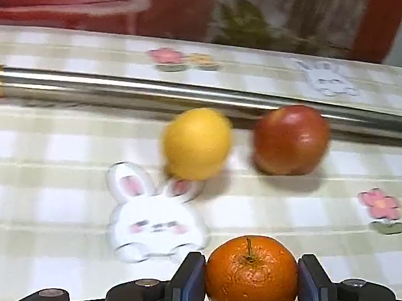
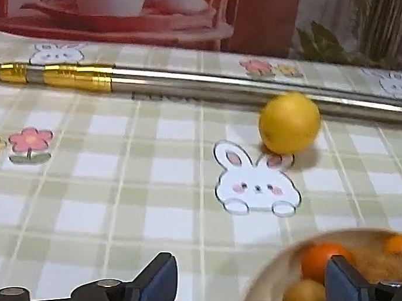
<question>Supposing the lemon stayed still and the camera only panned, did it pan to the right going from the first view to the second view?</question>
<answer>No.</answer>
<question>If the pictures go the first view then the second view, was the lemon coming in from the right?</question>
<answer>No.</answer>
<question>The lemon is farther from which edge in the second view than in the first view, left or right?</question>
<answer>Left.</answer>
